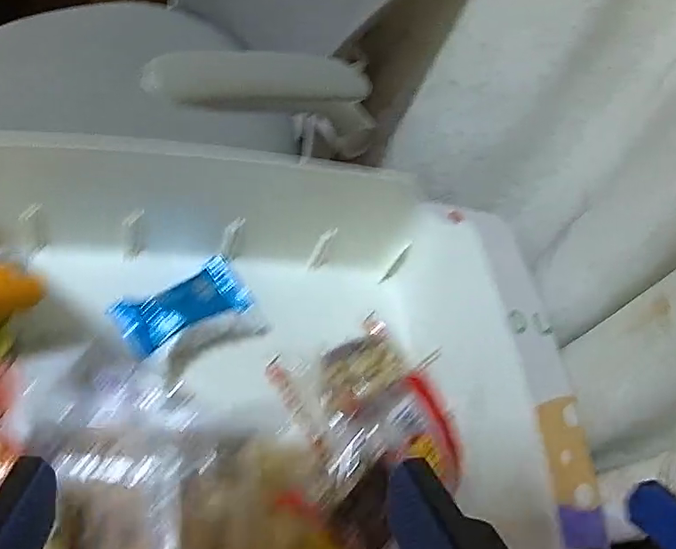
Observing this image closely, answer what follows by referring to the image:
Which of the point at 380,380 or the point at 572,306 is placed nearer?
the point at 380,380

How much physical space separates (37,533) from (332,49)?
604mm

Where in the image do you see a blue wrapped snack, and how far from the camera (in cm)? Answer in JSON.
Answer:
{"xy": [181, 307], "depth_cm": 28.6}

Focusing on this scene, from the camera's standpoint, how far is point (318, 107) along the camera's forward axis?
0.499 metres

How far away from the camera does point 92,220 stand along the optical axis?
0.935ft

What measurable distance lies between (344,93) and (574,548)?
42.8 centimetres

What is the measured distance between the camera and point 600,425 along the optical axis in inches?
15.14

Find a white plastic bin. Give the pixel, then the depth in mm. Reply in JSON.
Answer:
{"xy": [148, 194], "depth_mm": 280}

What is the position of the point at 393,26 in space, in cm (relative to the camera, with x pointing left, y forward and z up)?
(-8.1, 63.8, 30.9)

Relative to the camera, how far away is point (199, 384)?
0.287 metres

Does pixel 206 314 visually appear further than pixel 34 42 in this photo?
No

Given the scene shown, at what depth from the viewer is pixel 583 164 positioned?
1.443 ft

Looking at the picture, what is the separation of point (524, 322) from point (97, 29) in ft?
2.402

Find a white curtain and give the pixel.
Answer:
(664, 79)

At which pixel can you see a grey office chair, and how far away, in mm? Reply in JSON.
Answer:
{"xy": [237, 17], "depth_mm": 726}

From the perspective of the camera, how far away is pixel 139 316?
275 mm

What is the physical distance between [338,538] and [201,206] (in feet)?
0.620

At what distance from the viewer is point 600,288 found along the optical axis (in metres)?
0.400

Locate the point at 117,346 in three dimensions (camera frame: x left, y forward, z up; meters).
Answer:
(0.120, 0.280, -0.039)

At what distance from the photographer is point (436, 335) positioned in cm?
33.2

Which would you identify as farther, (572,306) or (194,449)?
(572,306)
